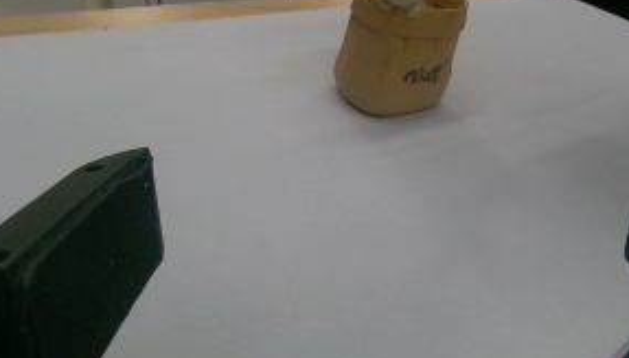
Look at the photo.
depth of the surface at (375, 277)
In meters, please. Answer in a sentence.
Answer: In camera coordinates, the surface at (375, 277) has a depth of 0.218 meters.
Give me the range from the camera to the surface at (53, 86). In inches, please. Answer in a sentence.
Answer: Along the camera's viewing axis, the surface at (53, 86) is 12.5 inches out.
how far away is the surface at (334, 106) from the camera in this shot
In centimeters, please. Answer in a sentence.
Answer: From the lens, the surface at (334, 106) is about 33.6 centimeters away.
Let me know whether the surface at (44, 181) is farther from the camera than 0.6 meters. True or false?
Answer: false
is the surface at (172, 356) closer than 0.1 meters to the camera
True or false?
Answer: false
